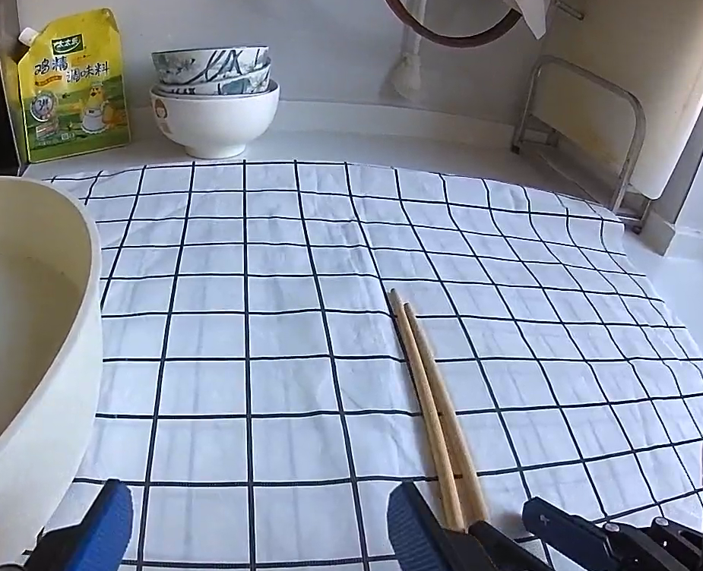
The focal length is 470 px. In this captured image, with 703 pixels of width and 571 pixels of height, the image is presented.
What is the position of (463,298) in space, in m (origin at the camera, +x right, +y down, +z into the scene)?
(0.081, 0.008, 0.330)

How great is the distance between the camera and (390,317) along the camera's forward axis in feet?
0.98

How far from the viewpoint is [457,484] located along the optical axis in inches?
8.07

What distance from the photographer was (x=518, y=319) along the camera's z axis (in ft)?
1.07

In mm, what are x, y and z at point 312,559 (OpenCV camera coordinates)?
(-12, 111, 165)

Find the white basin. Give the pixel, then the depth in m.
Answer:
(80, 345), 0.140 m

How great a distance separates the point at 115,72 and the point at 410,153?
36.1 centimetres

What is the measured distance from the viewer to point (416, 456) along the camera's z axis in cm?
21.7

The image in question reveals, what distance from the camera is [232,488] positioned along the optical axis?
0.606ft

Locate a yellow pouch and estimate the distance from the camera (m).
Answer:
[74, 86], 0.433 m

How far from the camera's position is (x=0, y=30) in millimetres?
329

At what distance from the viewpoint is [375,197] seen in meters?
0.42

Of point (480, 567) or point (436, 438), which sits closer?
point (480, 567)

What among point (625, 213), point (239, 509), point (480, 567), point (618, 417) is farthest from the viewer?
point (625, 213)

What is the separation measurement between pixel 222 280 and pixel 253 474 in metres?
0.15

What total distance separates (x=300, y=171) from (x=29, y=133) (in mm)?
327

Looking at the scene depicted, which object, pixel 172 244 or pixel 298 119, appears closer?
pixel 172 244

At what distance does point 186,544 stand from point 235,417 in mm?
71

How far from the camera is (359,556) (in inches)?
6.68
